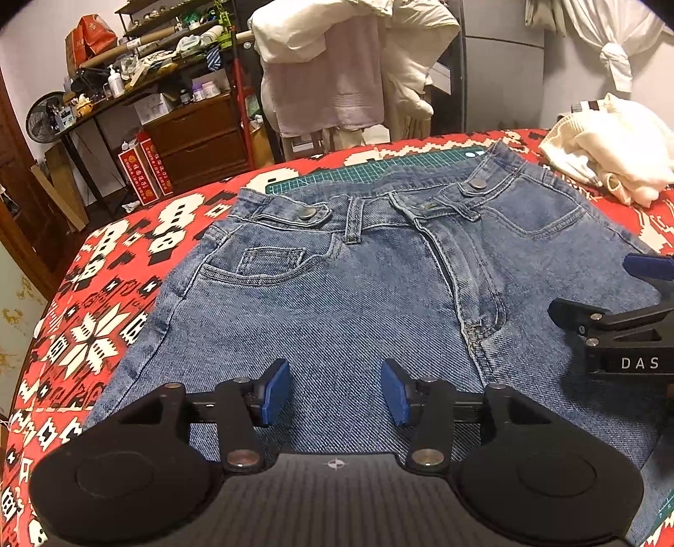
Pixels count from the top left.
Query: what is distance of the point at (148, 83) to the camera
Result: 107.1 cm
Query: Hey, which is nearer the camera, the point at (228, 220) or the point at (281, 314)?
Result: the point at (281, 314)
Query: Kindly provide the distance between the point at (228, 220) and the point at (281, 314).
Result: 13.3 cm
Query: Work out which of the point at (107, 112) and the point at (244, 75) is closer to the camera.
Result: the point at (244, 75)
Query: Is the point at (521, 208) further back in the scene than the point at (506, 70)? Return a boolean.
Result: false
